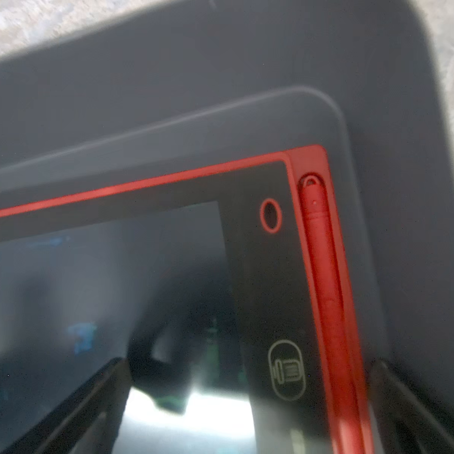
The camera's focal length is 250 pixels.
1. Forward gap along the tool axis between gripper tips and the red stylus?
about 2.6cm
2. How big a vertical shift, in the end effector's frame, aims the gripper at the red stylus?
5.4cm up
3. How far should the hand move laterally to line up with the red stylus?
2.2cm to the right
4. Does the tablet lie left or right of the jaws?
left
